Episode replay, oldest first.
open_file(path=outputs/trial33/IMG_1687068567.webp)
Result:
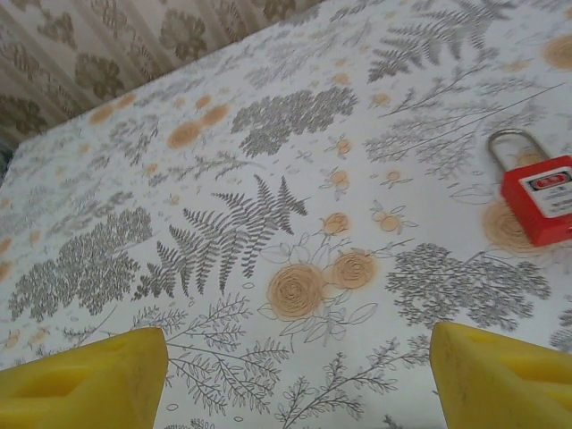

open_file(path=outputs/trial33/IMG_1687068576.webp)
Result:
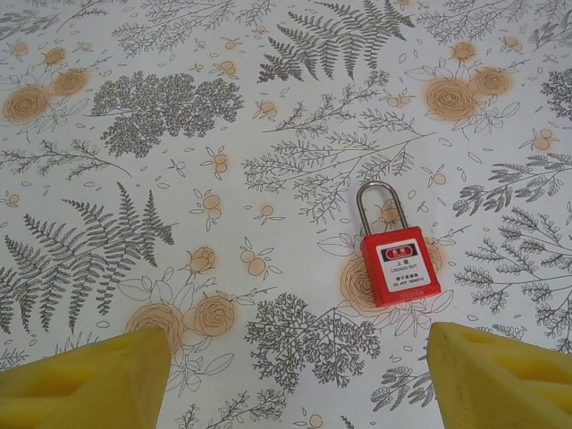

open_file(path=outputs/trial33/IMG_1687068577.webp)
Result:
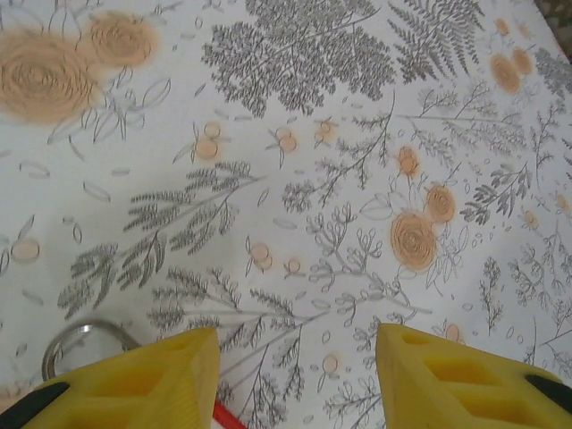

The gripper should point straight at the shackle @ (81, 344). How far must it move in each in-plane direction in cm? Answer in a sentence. Translate 8.5 cm left and 3.5 cm down.
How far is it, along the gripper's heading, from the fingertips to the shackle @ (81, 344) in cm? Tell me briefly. Approx. 3.2 cm.
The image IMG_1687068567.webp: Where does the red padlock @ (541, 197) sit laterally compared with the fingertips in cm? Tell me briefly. Maybe 14.3 cm right.
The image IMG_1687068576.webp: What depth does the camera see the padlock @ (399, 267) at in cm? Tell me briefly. 21.9 cm.
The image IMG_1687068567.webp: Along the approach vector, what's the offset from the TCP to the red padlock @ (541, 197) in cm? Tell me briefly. 11.4 cm.
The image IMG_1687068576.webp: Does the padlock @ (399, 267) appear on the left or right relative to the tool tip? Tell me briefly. From what I can see, right.
